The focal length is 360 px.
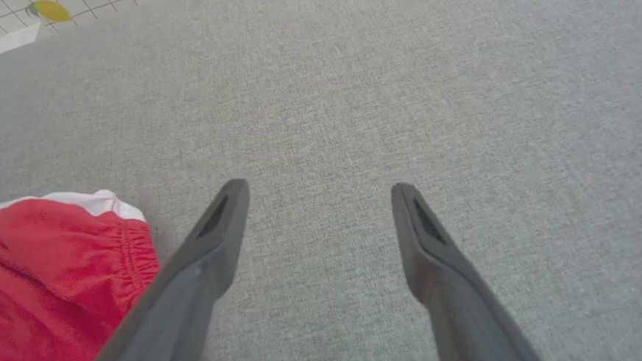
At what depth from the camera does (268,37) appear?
258 millimetres

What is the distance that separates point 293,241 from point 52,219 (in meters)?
0.108

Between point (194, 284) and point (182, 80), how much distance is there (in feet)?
0.678

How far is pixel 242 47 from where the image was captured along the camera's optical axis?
256 mm

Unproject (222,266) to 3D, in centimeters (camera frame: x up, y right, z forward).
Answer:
(-2.0, -2.3, 8.5)

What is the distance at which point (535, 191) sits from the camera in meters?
0.180

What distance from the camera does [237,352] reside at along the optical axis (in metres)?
0.161

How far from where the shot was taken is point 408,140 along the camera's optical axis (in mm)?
200

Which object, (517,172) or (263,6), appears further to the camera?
(263,6)

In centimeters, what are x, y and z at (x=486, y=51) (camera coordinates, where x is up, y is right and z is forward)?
(8.1, 10.4, 22.6)

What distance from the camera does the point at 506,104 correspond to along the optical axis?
205 millimetres

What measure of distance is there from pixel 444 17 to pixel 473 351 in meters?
0.237

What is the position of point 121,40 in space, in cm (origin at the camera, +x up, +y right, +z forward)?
(11.7, -16.8, 29.1)

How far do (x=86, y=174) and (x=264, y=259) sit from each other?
0.129 metres

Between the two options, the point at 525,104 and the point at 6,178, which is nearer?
the point at 525,104

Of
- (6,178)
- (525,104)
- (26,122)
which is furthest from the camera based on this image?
(26,122)

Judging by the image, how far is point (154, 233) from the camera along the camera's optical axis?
190 mm

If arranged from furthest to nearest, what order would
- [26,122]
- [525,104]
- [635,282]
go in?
[26,122], [525,104], [635,282]

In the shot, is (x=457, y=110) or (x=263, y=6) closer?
(x=457, y=110)

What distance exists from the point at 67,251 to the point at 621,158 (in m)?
0.262

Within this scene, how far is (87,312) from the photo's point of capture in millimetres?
158

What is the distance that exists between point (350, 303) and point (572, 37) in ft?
0.699

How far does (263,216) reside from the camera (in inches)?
7.36
